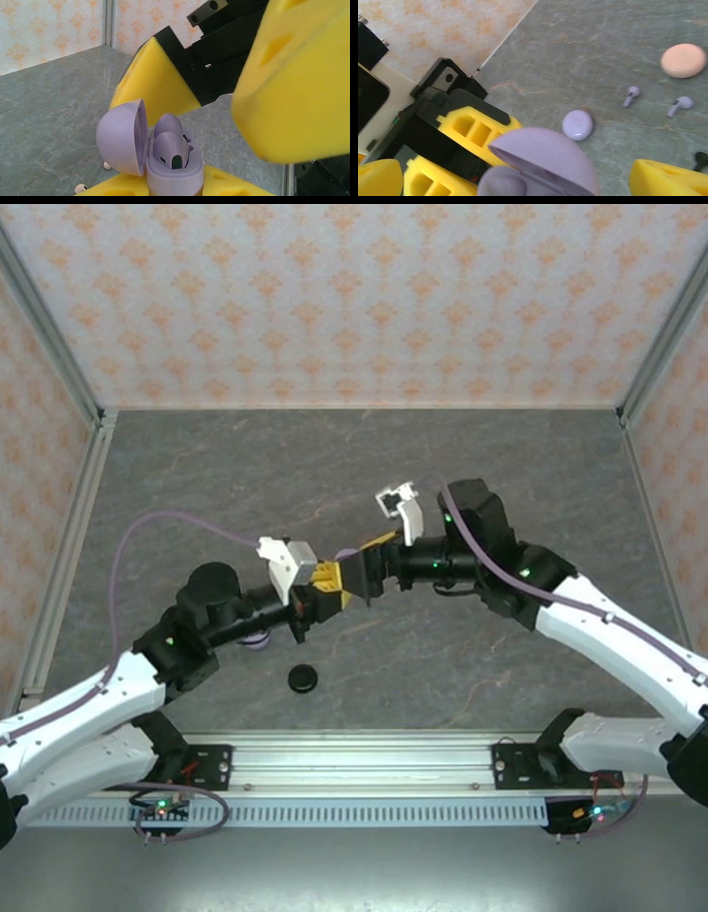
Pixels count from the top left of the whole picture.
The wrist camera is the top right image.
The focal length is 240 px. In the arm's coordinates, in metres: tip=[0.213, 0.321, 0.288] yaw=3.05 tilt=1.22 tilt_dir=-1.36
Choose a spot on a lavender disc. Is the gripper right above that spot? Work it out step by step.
Lavender disc: pixel (578, 124)
Spot straight below the gripper: (521, 172)
Offset right in the picture ~ -0.078 m (as if seen from straight overhead; perspective puts the point's pixel right of the landing spot)
Offset up in the picture ~ 0.145 m
Picture right, in the arm's axes = (cos(yaw), sin(yaw)) = (cos(3.05), sin(3.05)) = (-0.996, 0.091)
Picture up, in the arm's axes = (-sin(yaw), cos(yaw)) = (-0.091, -0.996)
Move = offset right * picture right + offset up * picture up = -0.078 * (-0.996, 0.091) + 0.145 * (-0.091, -0.996) = (0.064, -0.152) m
Target = tip + move = (0.213, 0.321) + (0.064, -0.152) = (0.277, 0.169) m
Distance to move = sqrt(0.064**2 + (-0.152)**2) = 0.165 m
Lined up (within 0.02 m)? 0.165 >= 0.02, so no
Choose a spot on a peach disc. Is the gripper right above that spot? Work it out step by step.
Peach disc: pixel (683, 61)
Spot straight below the gripper: (521, 172)
Offset right in the picture ~ 0.084 m
Offset up in the picture ~ 0.181 m
Picture right, in the arm's axes = (cos(yaw), sin(yaw)) = (cos(3.05), sin(3.05)) = (-0.996, 0.091)
Picture up, in the arm's axes = (-sin(yaw), cos(yaw)) = (-0.091, -0.996)
Move = offset right * picture right + offset up * picture up = 0.084 * (-0.996, 0.091) + 0.181 * (-0.091, -0.996) = (-0.100, -0.173) m
Target = tip + move = (0.213, 0.321) + (-0.100, -0.173) = (0.113, 0.148) m
Distance to move = sqrt((-0.100)**2 + (-0.173)**2) = 0.200 m
Lined up (within 0.02 m)? 0.200 >= 0.02, so no
